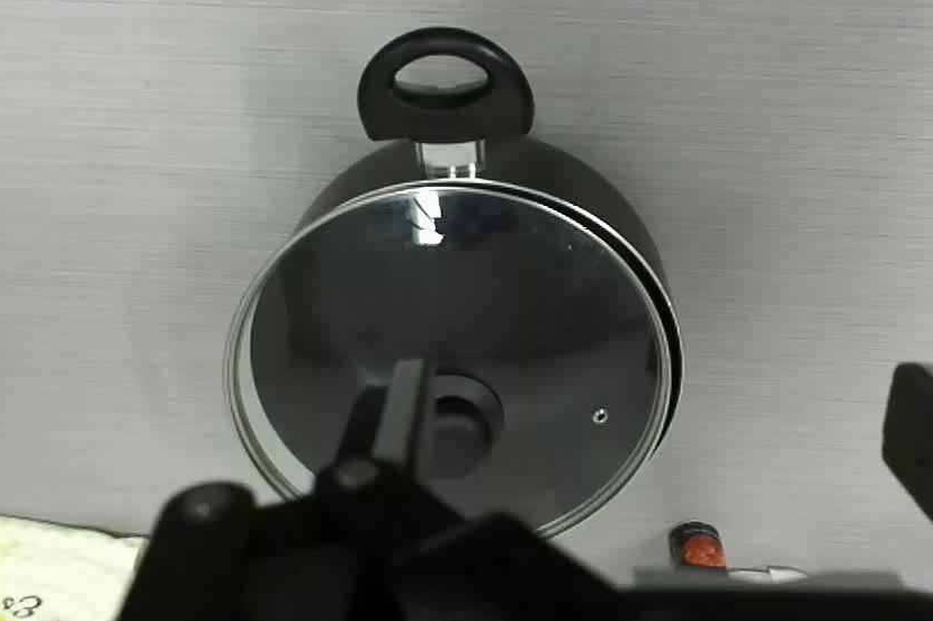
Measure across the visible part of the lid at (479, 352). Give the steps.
Actual size ≈ 23.5 cm
Edges: (238, 319), (669, 379)
Size in the image = √((669 - 238)² + (379 - 319)²) = 435 px
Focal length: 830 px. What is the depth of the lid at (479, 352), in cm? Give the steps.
Distance = focal length × actual size / size in the image = 830 × 23.5 / 435 = 44.8 cm
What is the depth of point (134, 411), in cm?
63.6
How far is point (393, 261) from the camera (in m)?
0.428
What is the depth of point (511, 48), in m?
0.472
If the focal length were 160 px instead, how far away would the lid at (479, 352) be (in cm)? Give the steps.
Distance = focal length × actual size / size in the image = 160 × 23.5 / 435 = 8.6 cm
